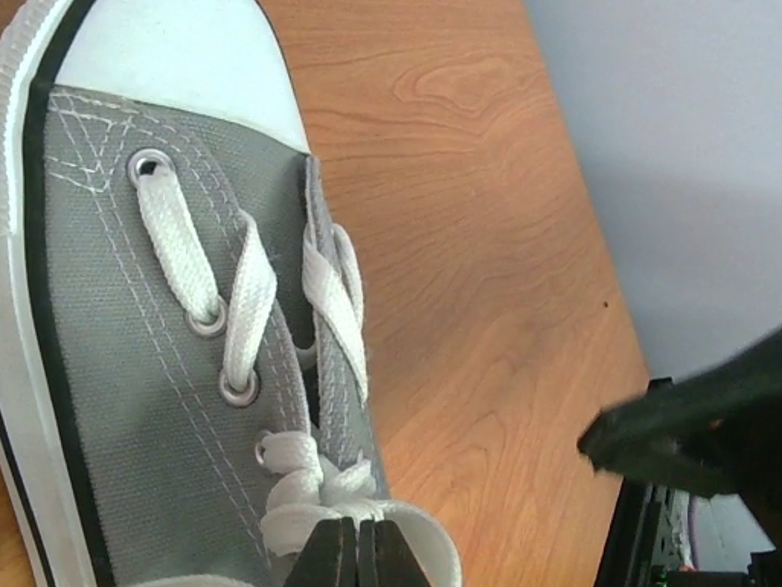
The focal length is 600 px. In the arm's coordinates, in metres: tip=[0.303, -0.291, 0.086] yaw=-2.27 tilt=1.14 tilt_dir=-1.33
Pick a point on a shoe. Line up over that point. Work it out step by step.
Shoe: at (162, 290)
Going straight down, the gripper lands at: (202, 563)
Offset right in the picture ~ -0.017 m
Offset up in the picture ~ 0.055 m
Picture right, in the arm's axes = (cos(yaw), sin(yaw)) = (cos(-2.27), sin(-2.27)) = (-0.644, -0.765)
Picture up, in the arm's axes = (-sin(yaw), cos(yaw)) = (0.765, -0.644)
Move = offset right * picture right + offset up * picture up = -0.017 * (-0.644, -0.765) + 0.055 * (0.765, -0.644) = (0.053, -0.022) m
Goal = tip + move = (0.303, -0.291) + (0.053, -0.022) = (0.356, -0.313) m
Distance to move = sqrt(0.053**2 + (-0.022)**2) = 0.057 m
Already lined up (within 0.02 m)? 0.057 >= 0.02, so no
